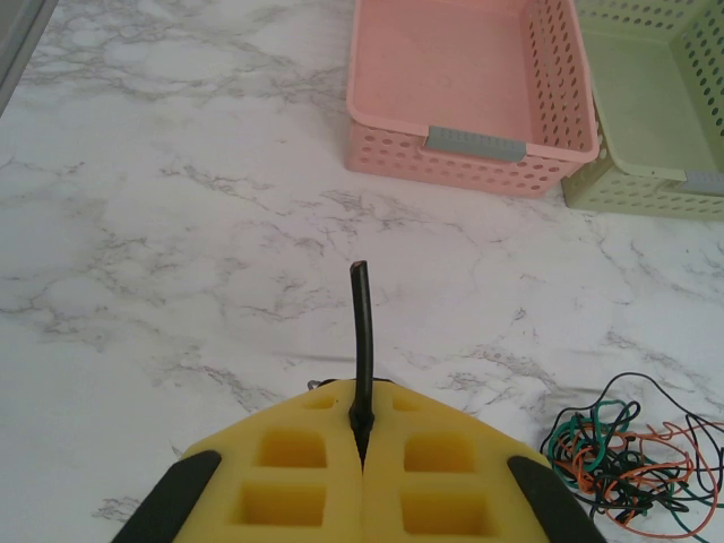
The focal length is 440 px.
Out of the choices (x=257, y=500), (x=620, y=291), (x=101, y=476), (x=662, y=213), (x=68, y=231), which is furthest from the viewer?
(x=662, y=213)

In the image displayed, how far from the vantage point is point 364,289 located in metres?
0.08

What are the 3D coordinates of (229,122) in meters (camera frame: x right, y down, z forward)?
(-0.123, -0.139, 0.412)

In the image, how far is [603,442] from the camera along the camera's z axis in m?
0.32

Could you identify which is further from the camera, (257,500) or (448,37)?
(448,37)

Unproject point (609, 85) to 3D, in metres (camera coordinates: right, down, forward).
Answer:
(0.292, -0.217, 0.511)

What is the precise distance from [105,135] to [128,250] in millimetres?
118

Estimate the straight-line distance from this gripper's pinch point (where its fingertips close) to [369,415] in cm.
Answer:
1.8

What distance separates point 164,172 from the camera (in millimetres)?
381

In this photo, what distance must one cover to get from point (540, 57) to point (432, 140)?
0.750 feet

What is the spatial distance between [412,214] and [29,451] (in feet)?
1.10

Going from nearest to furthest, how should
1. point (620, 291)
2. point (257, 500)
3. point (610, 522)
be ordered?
point (257, 500)
point (610, 522)
point (620, 291)

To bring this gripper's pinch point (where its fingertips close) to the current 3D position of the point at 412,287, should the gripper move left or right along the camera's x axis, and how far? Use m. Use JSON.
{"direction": "right", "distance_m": 0.043}

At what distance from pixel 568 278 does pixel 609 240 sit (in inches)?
2.70

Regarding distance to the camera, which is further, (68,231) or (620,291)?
(620,291)

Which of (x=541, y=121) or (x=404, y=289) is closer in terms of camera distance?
(x=404, y=289)

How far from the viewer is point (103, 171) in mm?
372

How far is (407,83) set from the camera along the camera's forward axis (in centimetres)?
46.2

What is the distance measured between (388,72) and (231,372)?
339mm

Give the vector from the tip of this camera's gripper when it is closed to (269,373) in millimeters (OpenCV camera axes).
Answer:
(-68, 47, 233)

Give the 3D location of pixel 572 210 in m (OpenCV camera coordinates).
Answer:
(0.210, -0.059, 0.433)

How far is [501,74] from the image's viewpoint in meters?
0.49

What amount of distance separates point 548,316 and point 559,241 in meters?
0.08

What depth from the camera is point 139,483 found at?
0.943ft

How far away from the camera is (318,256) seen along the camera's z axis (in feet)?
1.22

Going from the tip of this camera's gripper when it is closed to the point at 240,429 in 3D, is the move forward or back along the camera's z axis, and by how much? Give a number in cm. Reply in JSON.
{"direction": "back", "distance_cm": 2.3}

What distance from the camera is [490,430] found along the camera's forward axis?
0.237 ft
